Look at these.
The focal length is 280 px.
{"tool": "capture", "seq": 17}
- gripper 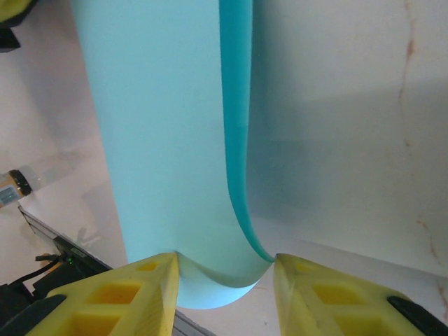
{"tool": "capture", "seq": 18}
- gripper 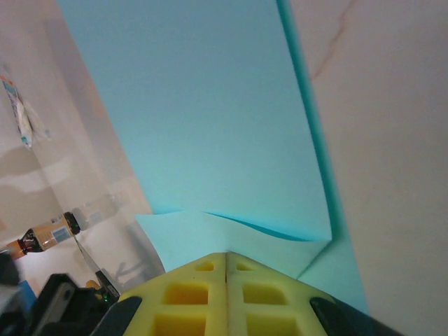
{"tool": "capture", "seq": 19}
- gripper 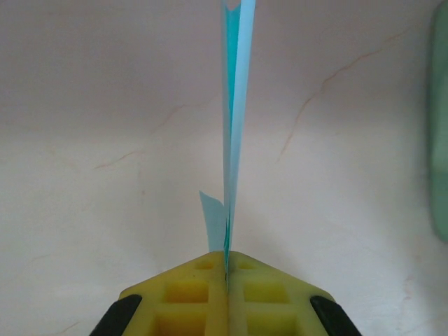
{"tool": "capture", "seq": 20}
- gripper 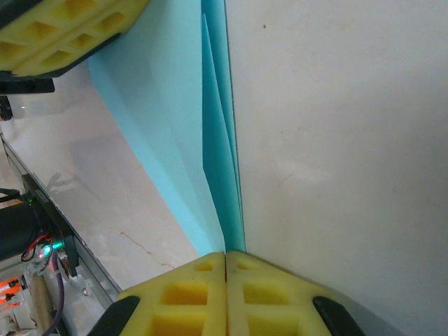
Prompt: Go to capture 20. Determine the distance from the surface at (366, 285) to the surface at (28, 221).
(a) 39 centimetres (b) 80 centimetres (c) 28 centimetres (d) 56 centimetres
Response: (a)

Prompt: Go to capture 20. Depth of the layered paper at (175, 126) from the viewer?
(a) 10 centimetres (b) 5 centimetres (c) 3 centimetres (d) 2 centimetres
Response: (a)

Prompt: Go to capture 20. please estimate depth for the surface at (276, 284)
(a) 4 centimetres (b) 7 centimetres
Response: (b)

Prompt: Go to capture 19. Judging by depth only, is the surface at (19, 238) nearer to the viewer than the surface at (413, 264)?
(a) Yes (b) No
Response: (a)

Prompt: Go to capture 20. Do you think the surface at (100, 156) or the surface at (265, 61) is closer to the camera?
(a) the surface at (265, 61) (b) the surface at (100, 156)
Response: (a)

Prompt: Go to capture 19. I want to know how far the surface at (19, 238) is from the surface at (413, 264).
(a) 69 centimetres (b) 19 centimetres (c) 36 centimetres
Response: (c)

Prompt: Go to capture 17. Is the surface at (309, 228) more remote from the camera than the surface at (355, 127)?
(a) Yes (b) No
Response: (a)

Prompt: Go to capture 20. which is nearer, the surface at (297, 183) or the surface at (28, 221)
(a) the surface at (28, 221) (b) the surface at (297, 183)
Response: (b)

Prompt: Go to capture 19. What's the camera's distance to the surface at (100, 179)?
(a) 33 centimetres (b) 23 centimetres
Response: (b)

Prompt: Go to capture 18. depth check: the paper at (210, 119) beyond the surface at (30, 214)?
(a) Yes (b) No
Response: (b)

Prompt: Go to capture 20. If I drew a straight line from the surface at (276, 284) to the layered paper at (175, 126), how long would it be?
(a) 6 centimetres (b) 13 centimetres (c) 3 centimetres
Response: (a)

